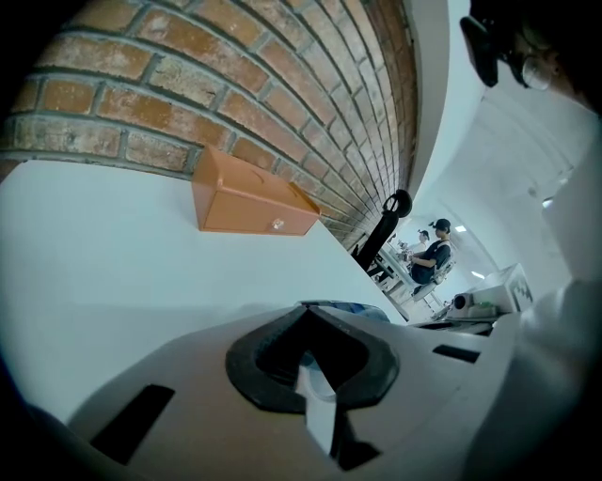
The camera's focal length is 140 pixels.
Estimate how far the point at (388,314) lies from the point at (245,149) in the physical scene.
about 54.2 centimetres
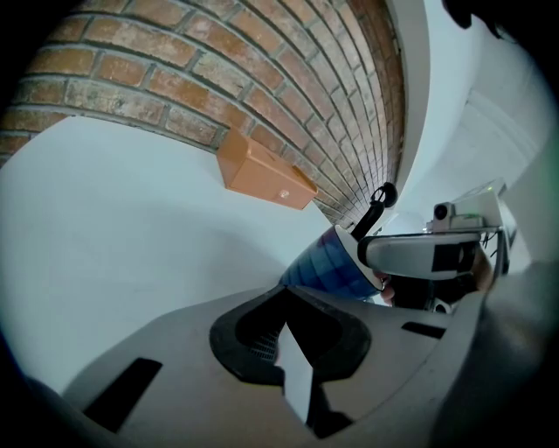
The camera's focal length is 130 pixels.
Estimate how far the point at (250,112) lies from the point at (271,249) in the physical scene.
about 29.6 centimetres
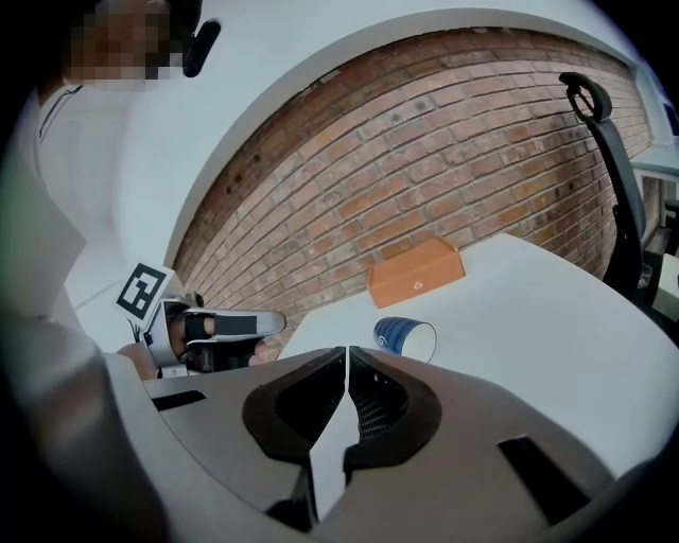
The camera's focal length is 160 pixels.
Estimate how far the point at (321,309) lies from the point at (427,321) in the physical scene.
about 42.9 centimetres
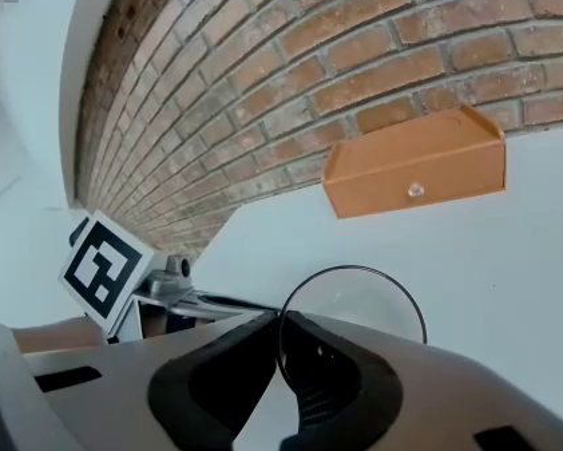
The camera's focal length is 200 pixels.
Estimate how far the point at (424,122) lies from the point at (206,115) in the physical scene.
about 45.8 centimetres
